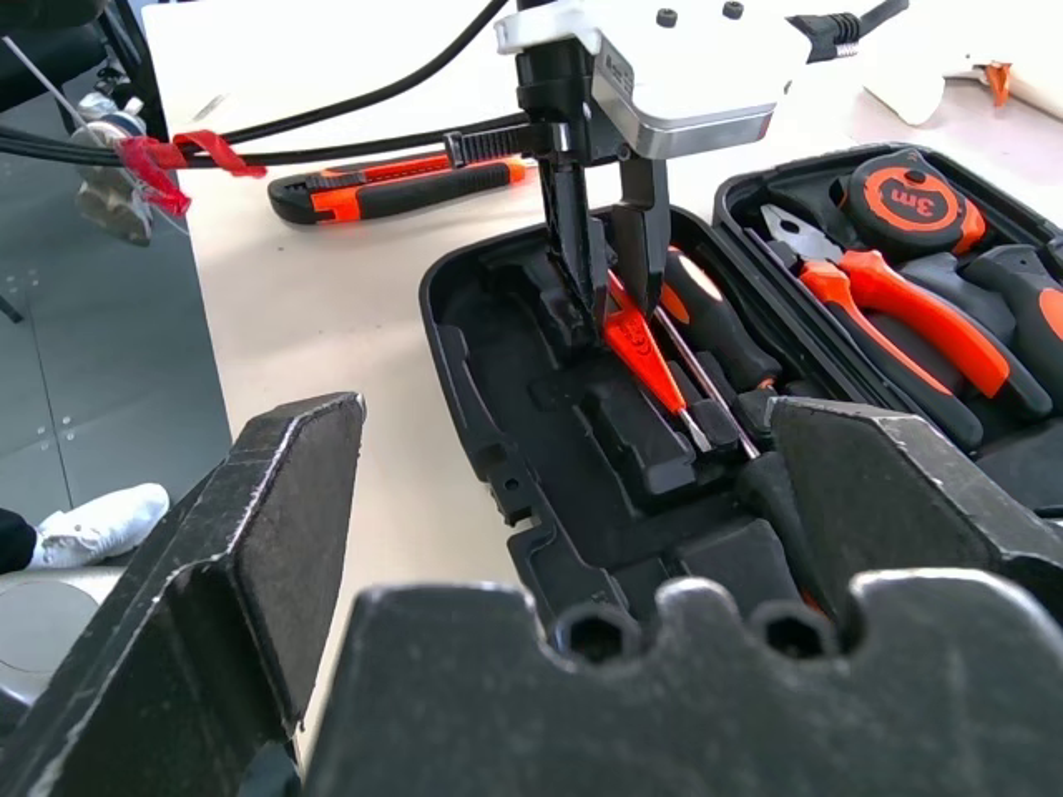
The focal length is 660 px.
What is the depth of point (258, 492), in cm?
6.4
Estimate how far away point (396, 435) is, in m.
0.254
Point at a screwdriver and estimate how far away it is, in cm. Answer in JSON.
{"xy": [628, 336], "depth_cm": 26.2}
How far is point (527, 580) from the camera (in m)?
0.199
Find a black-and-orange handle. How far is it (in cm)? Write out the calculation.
Location: (827, 283)
Edges: (808, 263), (975, 445)
Size in the image = sqrt((975 - 808)^2 + (445 - 263)^2) = 247 px
Real size ≈ 9.8 cm
Depth = focal length * real size / size in the image = 660 * 9.8 / 247 = 26.2 cm
